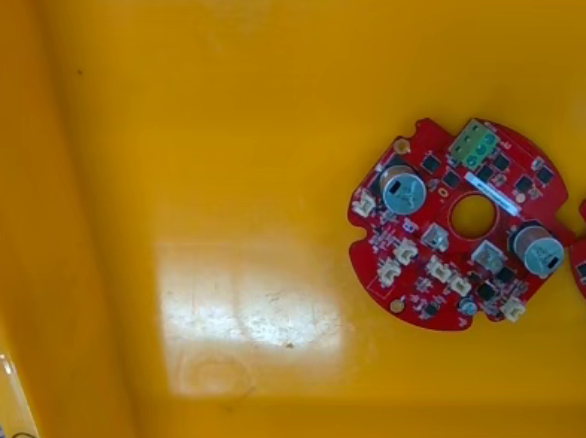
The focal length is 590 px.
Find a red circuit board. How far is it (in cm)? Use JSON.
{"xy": [515, 169], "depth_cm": 23.4}
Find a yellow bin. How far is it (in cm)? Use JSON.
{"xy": [197, 52], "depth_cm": 22.3}
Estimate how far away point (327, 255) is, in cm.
26.1
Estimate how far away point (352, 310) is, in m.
0.275
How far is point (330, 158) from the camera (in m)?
0.240
